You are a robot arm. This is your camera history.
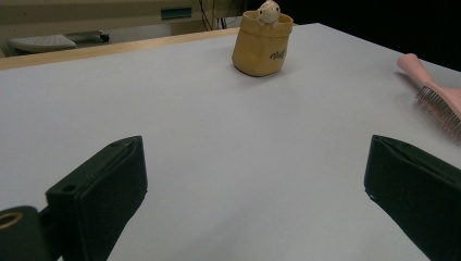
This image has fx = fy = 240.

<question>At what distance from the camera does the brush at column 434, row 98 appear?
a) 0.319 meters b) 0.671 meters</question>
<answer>a</answer>
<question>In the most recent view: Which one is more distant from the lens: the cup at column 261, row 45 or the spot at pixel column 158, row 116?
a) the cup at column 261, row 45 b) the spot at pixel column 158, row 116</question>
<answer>a</answer>
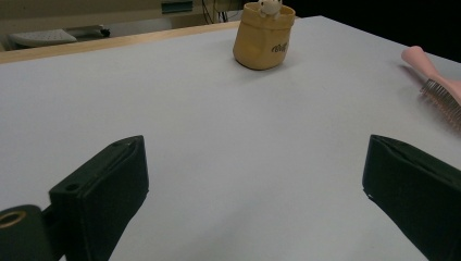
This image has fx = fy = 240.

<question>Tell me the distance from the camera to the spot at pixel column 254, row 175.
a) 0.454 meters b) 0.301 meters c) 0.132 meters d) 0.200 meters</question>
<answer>d</answer>
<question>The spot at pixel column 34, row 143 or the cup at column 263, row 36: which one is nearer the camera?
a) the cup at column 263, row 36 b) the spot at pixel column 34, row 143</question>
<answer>b</answer>
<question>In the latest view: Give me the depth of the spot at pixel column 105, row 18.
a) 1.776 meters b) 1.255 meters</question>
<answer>b</answer>
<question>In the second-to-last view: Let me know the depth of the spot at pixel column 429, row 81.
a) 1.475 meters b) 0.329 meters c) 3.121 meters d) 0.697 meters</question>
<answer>b</answer>
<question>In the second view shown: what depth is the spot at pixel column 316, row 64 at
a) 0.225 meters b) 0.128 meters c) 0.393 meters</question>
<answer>c</answer>
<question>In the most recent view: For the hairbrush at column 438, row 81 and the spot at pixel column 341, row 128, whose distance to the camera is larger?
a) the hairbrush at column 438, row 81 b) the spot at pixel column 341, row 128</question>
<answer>a</answer>
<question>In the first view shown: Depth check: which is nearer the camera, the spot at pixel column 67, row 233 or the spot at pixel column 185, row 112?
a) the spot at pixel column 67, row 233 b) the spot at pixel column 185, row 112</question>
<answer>a</answer>
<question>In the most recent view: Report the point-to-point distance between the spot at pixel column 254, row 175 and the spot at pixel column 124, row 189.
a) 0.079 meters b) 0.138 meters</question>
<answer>b</answer>
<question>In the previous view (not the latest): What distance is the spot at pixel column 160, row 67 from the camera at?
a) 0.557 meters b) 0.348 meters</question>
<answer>b</answer>
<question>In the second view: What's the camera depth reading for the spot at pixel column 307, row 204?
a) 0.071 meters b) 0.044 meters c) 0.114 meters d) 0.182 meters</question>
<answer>d</answer>
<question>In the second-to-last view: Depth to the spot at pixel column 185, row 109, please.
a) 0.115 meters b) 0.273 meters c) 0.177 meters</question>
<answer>b</answer>
